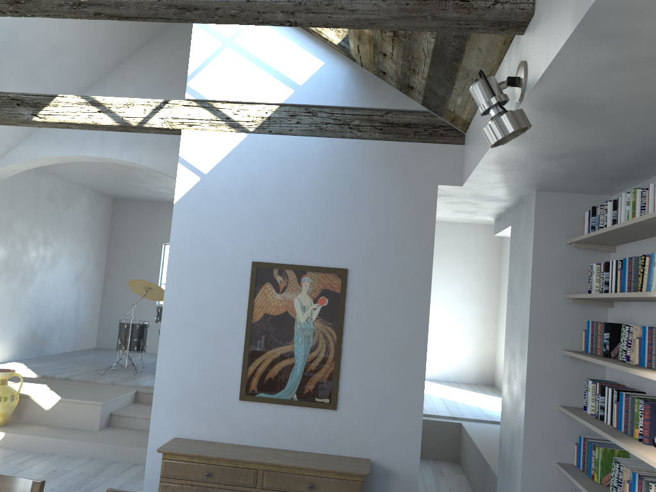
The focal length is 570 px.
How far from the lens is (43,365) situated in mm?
8392

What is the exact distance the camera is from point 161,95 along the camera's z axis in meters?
5.92

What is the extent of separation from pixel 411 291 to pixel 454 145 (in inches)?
45.6

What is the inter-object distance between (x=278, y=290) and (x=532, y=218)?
6.50ft

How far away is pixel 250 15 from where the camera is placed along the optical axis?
101 inches

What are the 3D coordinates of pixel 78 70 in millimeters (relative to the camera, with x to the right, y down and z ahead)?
(-2477, -1746, 5639)

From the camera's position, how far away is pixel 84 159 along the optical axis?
609cm

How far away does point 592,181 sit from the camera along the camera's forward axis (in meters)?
3.78

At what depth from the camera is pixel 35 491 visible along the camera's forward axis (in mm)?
2342

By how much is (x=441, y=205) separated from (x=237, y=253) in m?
1.93

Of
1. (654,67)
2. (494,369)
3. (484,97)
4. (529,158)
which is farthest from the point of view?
(494,369)

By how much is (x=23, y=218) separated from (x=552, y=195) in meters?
7.61

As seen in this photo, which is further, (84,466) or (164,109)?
(84,466)

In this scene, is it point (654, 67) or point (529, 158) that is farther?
point (529, 158)

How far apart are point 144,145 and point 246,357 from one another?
278 centimetres

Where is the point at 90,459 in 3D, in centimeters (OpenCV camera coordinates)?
(-246, 220, 586)

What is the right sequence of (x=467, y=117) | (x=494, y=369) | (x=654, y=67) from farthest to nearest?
(x=494, y=369) > (x=467, y=117) > (x=654, y=67)

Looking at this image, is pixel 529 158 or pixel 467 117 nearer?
pixel 529 158

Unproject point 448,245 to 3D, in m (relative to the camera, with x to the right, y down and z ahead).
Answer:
(2.24, -0.02, 10.60)

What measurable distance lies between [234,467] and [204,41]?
3.26 meters

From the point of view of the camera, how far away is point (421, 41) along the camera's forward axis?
3397 millimetres

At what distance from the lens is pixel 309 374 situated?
4.24 m

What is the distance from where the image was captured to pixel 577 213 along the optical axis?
4.17 meters
